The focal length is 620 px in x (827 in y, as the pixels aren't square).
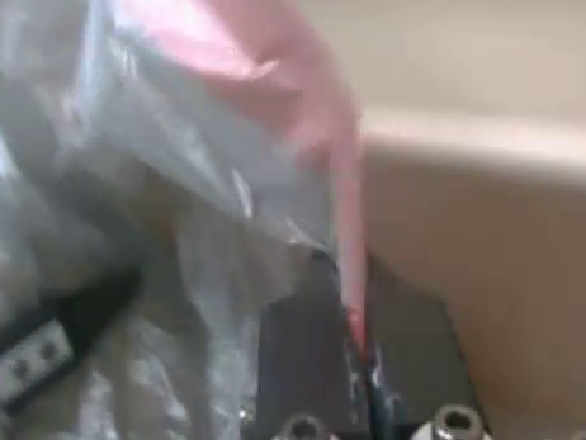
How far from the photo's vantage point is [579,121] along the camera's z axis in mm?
298

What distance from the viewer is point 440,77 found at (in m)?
0.343

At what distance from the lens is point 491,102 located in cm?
32.8

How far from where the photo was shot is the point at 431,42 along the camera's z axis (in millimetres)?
335
